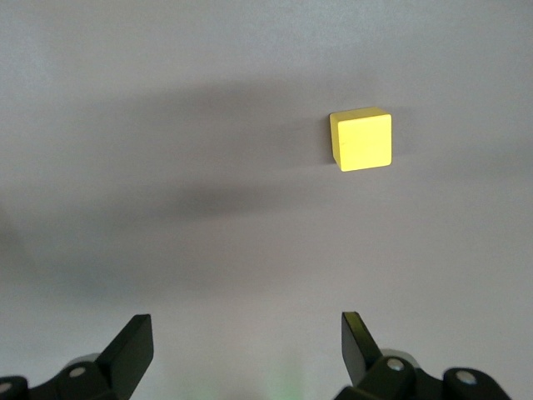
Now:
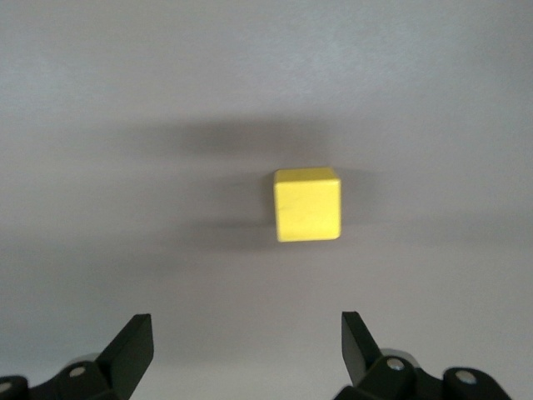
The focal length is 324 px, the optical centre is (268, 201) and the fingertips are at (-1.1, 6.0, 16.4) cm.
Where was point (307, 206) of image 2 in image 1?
[364, 140]
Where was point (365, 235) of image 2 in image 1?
[408, 163]
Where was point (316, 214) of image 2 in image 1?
[372, 146]
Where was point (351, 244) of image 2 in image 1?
[396, 172]
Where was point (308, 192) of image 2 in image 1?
[365, 127]
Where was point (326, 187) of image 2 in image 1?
[380, 121]
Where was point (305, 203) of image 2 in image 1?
[362, 137]
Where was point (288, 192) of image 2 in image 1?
[348, 129]
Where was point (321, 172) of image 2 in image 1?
[372, 110]
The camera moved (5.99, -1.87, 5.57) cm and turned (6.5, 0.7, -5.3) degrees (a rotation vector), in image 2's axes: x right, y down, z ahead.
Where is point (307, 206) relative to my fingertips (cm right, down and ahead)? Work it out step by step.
In image 1: (364, 140)
Lens distortion: small
Without the rotation = (364, 140) rotated by (-6.5, -0.7, 5.3) degrees = (362, 186)
Shift in x = 362 - 307 = 55 px
Pixels from centre = 362 - 268 = 94 px
Depth = (focal length · move right - pixels from centre · move ahead) / shift = (324 · 5.99 - 94 · 5.57) / 55 = (1940.76 - 523.58) / 55 = 1417.18 / 55 = 25.8 cm
Right of the camera = (x - centre x) · depth / focal length = (307 - 268) · 25.8 / 324 = 3.1 cm
Down from the camera = (y - centre y) · depth / focal length = (206 - 201) · 25.8 / 324 = 0.4 cm
Offset = (right, down, depth) - fingertips = (3.1, 0.4, 25.8) - (-1.1, 6.0, 16.4) = (4.2, -5.6, 9.4) cm
Would closing now pinch that exact spot? no
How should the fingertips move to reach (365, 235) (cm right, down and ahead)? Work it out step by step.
In image 1: (408, 163)
Lens distortion: small
Without the rotation = (408, 163) rotated by (-6.5, -0.7, 5.3) degrees = (404, 213)
Shift in x = 404 - 365 = 39 px
Pixels from centre = 404 - 268 = 136 px
Depth = (focal length · move right - pixels from centre · move ahead) / shift = (324 · 5.99 - 136 · 5.57) / 39 = (1940.76 - 757.52) / 39 = 1183.24 / 39 = 30.3 cm
Right of the camera = (x - centre x) · depth / focal length = (365 - 268) · 30.3 / 324 = 9.1 cm
Down from the camera = (y - centre y) · depth / focal length = (235 - 201) · 30.3 / 324 = 3.2 cm
Offset = (right, down, depth) - fingertips = (9.1, 3.2, 30.3) - (-1.1, 6.0, 16.4) = (10.2, -2.8, 13.9) cm
Would closing now pinch that exact spot? no
